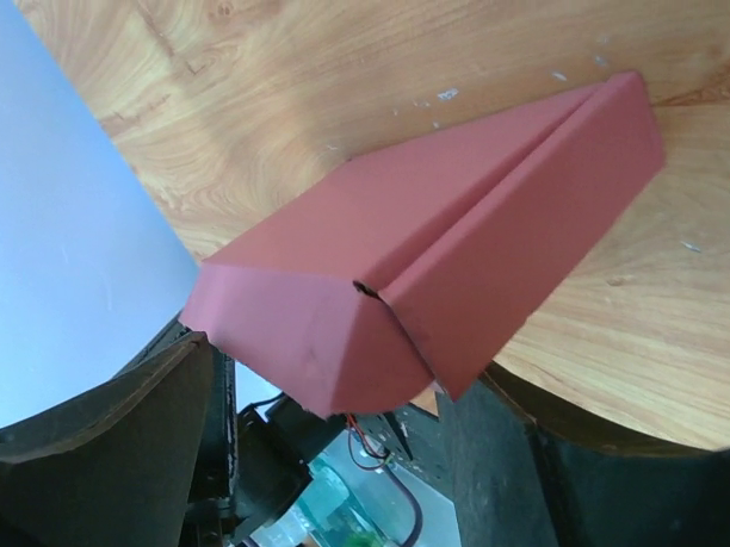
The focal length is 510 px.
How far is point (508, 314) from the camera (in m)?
0.103
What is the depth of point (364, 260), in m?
0.100
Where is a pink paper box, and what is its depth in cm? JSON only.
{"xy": [367, 297], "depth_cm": 9.3}
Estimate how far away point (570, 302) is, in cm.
17.4
